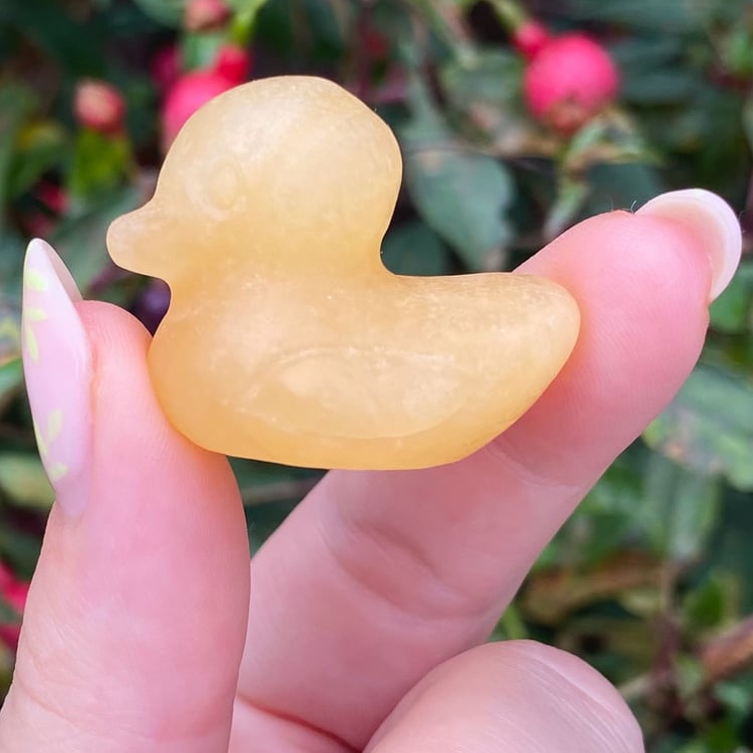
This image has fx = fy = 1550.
**Question:** The translucent orange crystal — depth? No need to be exact.
**Answer:** approximately 5 inches

**Question:** Work out whether the long almond nail @ (58, 374) or the spot at pixel (461, 499) is the more distant one.
**Answer:** the spot at pixel (461, 499)

**Question:** Measure the straight-line distance from the long almond nail @ (58, 374) to the translucent orange crystal @ (322, 295). No need to be exact.
**Answer:** approximately 1 inch

**Question:** What's the range from the camera to the spot at pixel (425, 573)? No need to be exact.
**Answer:** approximately 6 inches

**Question:** What's the distance from my viewpoint to the spot at pixel (232, 152)? No need to be exact.
**Answer:** approximately 5 inches

